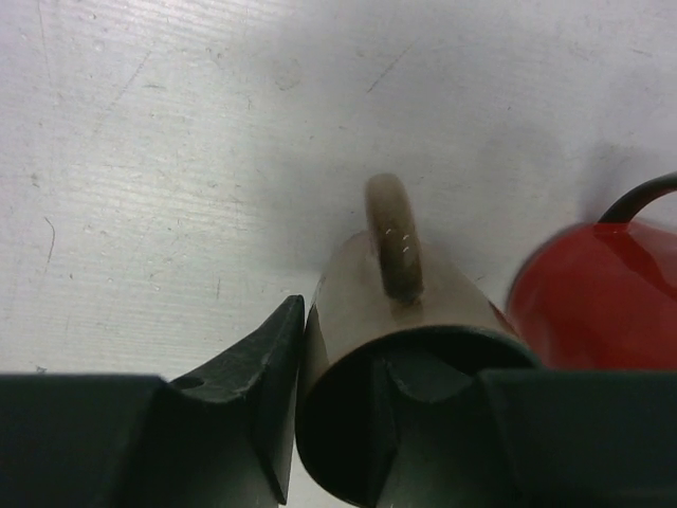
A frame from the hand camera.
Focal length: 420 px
Dragging the brown mug at (444, 302) to the left in the image: away from the centre or toward the centre?

toward the centre

Is it untrue that the brown mug at (444, 302) is not right of the red mug at (592, 302)?

no

Dragging both straight at the camera, does the handle at (394, 238) reach it before the red mug at (592, 302)?

yes

If this image were rotated a full 360 degrees, on which side of the red mug at (592, 302) would the handle at (394, 238) be, right or left?

left

